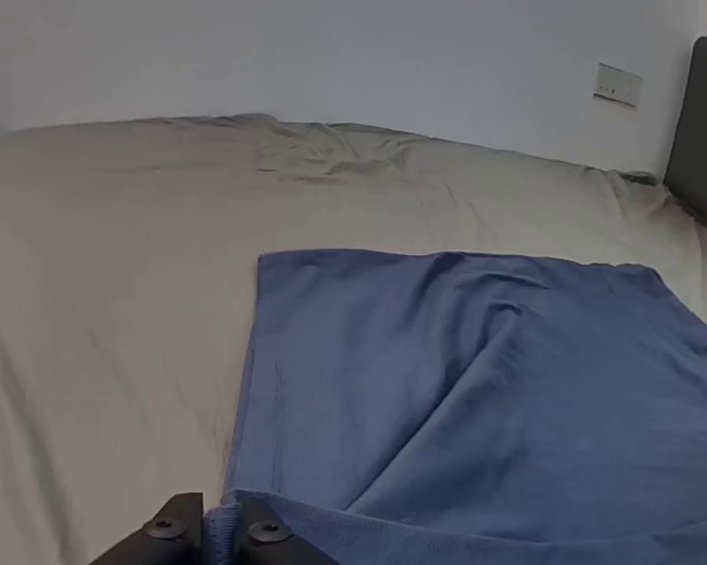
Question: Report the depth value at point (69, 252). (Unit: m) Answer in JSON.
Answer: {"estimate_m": 0.48}

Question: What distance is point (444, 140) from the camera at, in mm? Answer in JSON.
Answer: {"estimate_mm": 1140}

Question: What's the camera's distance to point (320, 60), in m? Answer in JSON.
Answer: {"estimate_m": 1.02}

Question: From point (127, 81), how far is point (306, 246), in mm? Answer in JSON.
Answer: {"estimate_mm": 794}

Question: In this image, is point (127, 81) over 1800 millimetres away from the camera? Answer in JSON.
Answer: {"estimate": false}

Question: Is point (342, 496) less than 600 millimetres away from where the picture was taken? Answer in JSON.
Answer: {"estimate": true}

